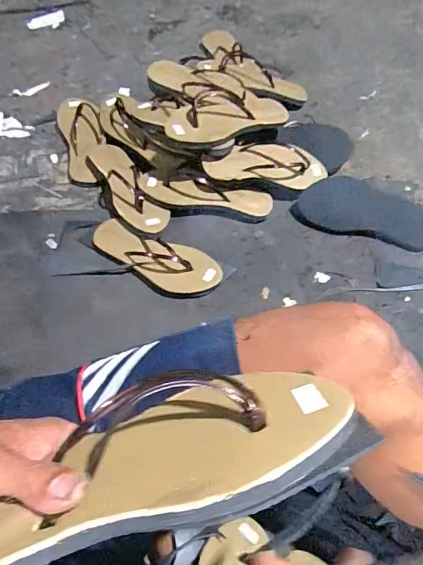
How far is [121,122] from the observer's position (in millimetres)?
865

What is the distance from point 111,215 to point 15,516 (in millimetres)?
630

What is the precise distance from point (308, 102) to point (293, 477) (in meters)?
0.928

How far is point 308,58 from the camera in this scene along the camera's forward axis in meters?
1.023

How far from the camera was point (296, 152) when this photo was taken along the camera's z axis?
76.5 cm

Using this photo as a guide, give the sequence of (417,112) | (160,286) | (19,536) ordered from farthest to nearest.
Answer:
(417,112) > (160,286) > (19,536)

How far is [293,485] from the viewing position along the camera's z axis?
17.7cm

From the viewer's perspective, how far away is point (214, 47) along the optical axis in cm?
101.2

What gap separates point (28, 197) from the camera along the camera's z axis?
821 millimetres

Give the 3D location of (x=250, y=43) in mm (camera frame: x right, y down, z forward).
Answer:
(103, -587, 1078)

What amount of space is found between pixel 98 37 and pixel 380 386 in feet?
3.700

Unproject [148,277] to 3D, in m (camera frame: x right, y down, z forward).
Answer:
(-0.104, -0.005, 0.706)

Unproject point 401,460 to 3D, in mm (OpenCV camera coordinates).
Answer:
(166, 155, 321)

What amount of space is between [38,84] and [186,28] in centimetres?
42.1

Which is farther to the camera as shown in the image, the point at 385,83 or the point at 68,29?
the point at 68,29

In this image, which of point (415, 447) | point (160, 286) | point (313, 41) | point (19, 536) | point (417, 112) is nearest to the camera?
point (19, 536)

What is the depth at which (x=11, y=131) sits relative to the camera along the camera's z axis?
2.974 feet

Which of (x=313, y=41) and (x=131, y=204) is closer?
(x=131, y=204)

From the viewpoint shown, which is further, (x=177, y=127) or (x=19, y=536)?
(x=177, y=127)

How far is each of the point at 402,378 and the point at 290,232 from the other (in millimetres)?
485

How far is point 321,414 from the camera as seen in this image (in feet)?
0.641

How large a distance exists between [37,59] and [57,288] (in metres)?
0.647

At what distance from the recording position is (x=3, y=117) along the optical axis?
3.034 feet
